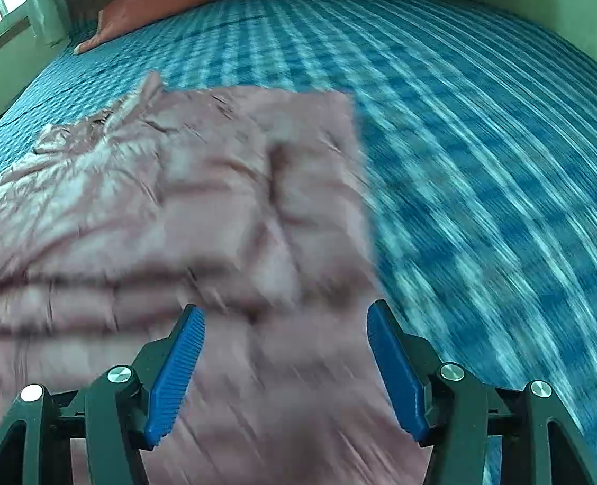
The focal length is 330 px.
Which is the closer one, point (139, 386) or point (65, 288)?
point (139, 386)

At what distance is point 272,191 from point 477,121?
20.3 centimetres

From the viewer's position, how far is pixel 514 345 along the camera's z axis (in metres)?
0.144

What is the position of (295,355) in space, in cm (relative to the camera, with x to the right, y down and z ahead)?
(-0.1, 5.4, 15.0)

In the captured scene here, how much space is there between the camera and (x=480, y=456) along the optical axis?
47 millimetres

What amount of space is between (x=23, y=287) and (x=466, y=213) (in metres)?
0.343

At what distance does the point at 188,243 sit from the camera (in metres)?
0.202

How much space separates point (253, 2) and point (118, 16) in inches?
26.65

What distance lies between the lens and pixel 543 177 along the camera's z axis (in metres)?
0.206

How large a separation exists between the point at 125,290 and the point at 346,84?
29.0 cm

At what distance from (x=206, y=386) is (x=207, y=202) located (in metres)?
0.127

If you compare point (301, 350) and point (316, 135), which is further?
point (316, 135)

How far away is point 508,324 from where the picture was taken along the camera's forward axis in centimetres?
15.1

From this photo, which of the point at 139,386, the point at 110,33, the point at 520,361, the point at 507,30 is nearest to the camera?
the point at 139,386

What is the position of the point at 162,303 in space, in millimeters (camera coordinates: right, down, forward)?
(-78, 36, 177)

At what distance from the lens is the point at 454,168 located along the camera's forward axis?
0.739 feet

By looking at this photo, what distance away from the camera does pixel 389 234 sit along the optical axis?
20.0cm

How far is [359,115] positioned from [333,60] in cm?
13.7

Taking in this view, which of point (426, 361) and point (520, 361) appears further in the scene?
point (520, 361)

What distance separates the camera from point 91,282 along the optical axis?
19.1cm

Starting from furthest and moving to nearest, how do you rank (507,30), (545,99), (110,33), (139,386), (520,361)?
(110,33) → (507,30) → (545,99) → (520,361) → (139,386)

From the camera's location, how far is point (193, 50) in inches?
19.46

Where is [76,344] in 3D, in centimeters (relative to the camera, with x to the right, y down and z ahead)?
(-13.8, 6.5, 16.4)
